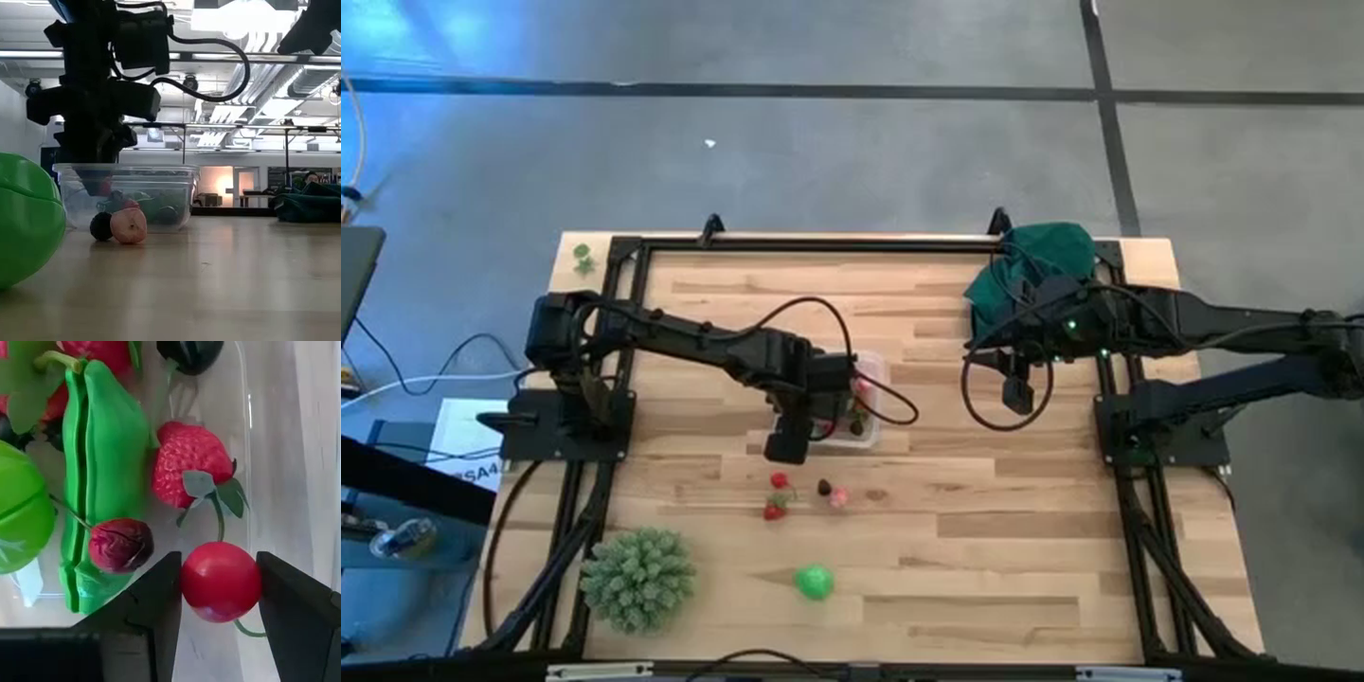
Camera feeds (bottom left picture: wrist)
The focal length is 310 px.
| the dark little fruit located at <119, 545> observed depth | 0.106 m |
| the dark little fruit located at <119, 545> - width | 0.023 m |
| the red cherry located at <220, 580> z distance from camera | 0.089 m |
